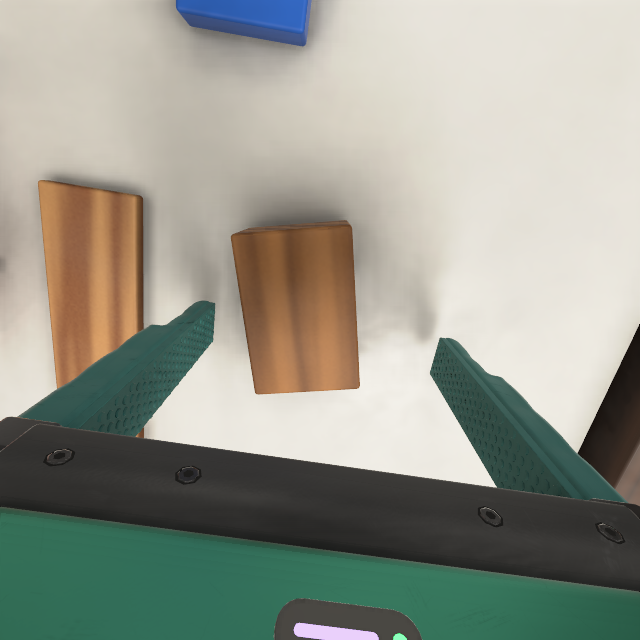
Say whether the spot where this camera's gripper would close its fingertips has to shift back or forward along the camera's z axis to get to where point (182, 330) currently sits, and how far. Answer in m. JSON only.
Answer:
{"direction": "back", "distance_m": 0.050}

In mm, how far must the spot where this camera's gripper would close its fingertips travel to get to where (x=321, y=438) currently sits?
91

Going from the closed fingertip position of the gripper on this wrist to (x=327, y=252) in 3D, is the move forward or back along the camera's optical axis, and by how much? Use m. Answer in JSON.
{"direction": "back", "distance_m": 0.032}

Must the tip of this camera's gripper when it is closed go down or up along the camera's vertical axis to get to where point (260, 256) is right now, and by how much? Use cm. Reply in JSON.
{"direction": "up", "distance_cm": 4.2}

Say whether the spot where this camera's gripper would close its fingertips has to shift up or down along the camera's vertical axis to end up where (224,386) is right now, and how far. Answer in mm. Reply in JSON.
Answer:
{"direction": "down", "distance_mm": 35}

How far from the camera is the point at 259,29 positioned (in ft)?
0.56

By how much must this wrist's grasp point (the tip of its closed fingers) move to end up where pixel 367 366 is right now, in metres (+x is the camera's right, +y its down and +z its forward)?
(0.029, 0.020, 0.031)

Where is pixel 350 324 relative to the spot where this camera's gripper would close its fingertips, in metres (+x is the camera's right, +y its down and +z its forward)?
(0.013, -0.009, -0.020)

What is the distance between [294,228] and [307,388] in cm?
8.7

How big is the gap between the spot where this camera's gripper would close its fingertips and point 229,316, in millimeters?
67

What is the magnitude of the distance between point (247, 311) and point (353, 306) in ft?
0.18

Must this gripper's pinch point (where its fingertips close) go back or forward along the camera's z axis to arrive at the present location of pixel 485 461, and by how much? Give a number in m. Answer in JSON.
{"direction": "back", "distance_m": 0.069}

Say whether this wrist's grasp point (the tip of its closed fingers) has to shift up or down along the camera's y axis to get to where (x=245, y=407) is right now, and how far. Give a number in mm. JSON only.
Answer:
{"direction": "down", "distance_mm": 51}

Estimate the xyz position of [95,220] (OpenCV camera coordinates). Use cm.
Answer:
(-12.7, -5.6, 20.3)

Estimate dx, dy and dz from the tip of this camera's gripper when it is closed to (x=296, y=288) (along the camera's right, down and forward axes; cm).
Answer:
(-1.5, -2.7, -2.6)

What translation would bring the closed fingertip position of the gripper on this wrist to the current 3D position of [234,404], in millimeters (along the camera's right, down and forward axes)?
(-63, 48, 44)

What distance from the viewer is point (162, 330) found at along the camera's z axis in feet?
0.50

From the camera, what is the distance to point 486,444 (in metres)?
0.14

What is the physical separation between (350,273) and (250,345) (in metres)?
0.07

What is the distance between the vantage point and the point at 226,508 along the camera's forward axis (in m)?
0.06
